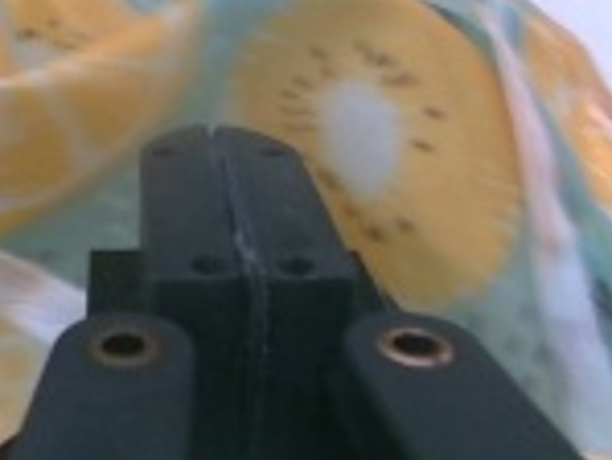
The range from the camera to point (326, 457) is 81 mm.
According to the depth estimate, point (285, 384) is 81 mm from the camera.
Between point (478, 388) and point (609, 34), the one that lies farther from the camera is point (609, 34).
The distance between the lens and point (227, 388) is 81 mm.
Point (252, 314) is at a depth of 81 mm.
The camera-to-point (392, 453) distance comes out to 65 mm.
